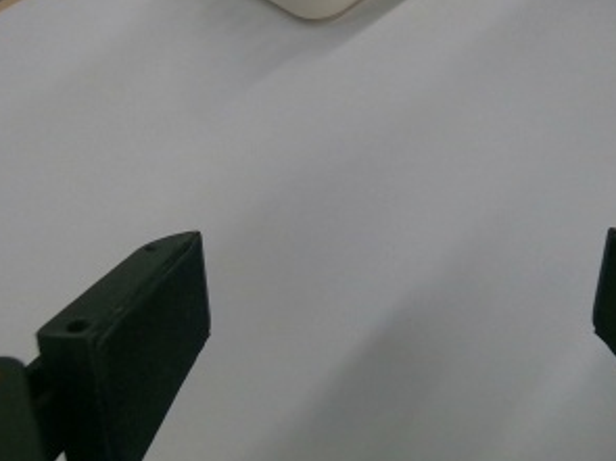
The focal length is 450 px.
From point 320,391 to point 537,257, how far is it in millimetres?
89

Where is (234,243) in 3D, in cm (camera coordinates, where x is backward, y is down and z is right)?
(-19.0, 0.5, -2.9)

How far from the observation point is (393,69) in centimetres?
22.1

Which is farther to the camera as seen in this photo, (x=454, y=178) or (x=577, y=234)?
(x=454, y=178)

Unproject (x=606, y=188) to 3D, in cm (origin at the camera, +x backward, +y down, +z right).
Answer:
(-16.1, -1.6, 11.4)

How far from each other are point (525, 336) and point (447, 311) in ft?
0.086

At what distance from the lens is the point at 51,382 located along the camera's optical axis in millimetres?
67

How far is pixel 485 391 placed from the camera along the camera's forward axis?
13.8 cm

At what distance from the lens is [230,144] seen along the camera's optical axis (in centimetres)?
21.9

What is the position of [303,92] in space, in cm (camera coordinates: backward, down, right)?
(-22.6, -6.9, -0.2)

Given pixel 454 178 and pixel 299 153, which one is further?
pixel 299 153

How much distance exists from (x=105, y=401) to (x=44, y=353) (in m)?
0.011

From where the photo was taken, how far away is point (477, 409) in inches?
5.34

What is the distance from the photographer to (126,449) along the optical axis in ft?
0.235

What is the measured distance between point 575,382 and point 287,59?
200 mm

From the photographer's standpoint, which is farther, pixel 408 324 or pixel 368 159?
pixel 368 159

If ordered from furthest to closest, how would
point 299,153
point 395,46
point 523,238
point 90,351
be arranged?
point 395,46
point 299,153
point 523,238
point 90,351

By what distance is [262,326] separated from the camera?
0.551ft

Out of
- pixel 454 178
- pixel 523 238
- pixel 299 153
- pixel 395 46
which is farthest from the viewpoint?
pixel 395 46

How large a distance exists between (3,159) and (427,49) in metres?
0.227

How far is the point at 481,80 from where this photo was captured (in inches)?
8.02

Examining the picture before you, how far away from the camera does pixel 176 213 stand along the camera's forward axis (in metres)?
0.205

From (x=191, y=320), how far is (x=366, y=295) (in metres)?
0.084
